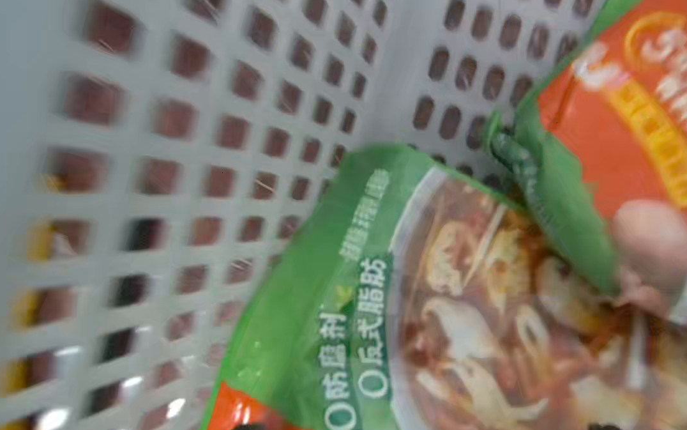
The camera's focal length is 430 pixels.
Question: Give me the difference in range between the surface at (352, 101) and the surface at (677, 291), the first being farther.
Answer: approx. 0.049 metres

Question: Give me the difference in range between the surface at (420, 14) and the surface at (409, 299), the first being farther.
Answer: approx. 0.027 metres

Question: From the viewpoint of this shot, is the surface at (258, 412) under 0.2 metres away?
Answer: yes

